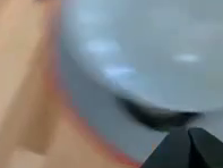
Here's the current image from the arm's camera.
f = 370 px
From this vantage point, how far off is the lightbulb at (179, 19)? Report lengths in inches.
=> Approximately 4.8in.
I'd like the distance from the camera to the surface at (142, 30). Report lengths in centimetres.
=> Approximately 12.3cm.
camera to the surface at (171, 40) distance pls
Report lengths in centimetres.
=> Approximately 12.1cm.
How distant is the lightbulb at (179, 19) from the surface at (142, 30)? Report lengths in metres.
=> Approximately 0.013m.
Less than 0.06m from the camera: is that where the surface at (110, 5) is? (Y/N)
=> N.
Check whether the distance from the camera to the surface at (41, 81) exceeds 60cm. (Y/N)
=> N.
